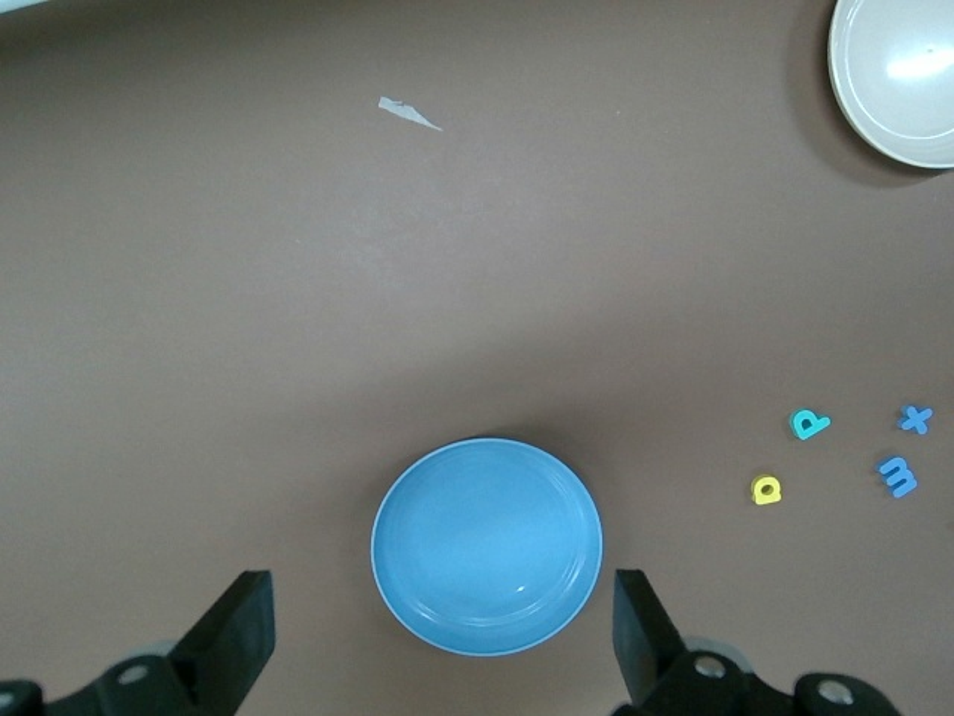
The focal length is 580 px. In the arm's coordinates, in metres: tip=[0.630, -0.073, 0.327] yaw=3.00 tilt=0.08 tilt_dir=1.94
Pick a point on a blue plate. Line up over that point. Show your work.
Blue plate: at (488, 537)
Where the gripper would land: (453, 374)
Error right in the image ≈ 0.027 m
Error up in the image ≈ -0.145 m
Image right, in the arm's axes = (cos(yaw), sin(yaw)) = (cos(3.00), sin(3.00)) = (-0.990, 0.141)
Image up, in the arm's axes = (-sin(yaw), cos(yaw)) = (-0.141, -0.990)
Move = error right * image right + error up * image up = 0.027 * (-0.990, 0.141) + (-0.145) * (-0.141, -0.990) = (-0.006, 0.147) m
Goal = tip + move = (0.630, -0.073) + (-0.006, 0.147) = (0.624, 0.074) m
Distance to move = sqrt((-0.006)^2 + 0.147^2) = 0.147 m
Lined up to begin with (within 0.02 m)? 0.147 >= 0.02, so no
